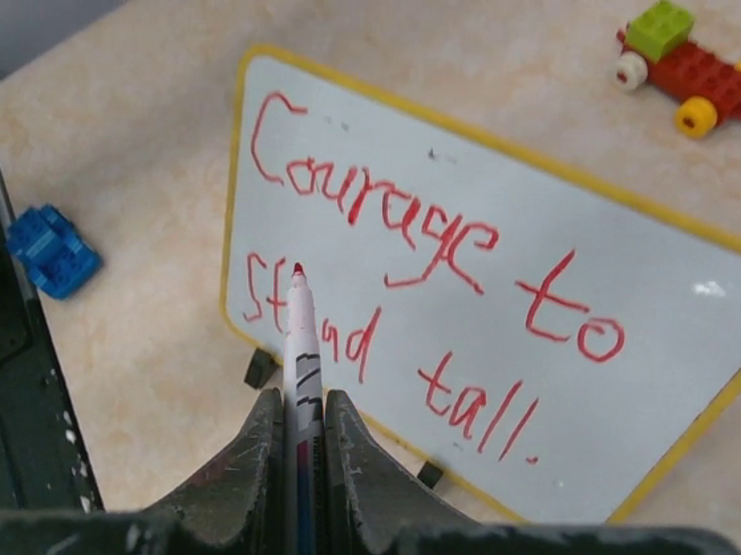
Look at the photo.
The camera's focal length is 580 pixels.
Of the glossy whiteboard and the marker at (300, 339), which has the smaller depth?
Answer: Going with the marker.
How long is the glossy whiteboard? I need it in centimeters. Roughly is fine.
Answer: Around 30 centimetres, longest side.
